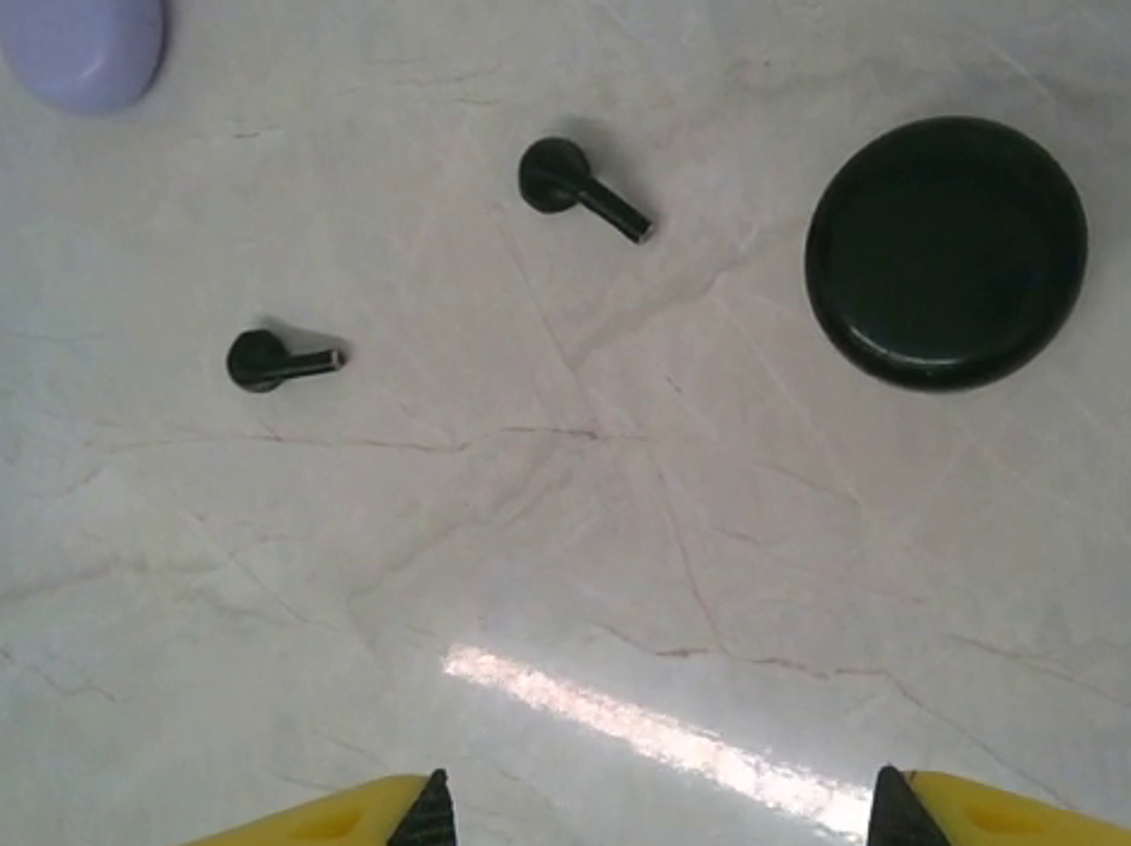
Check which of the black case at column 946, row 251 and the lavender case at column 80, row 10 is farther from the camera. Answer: the lavender case
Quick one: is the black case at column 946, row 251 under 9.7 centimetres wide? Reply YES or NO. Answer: YES
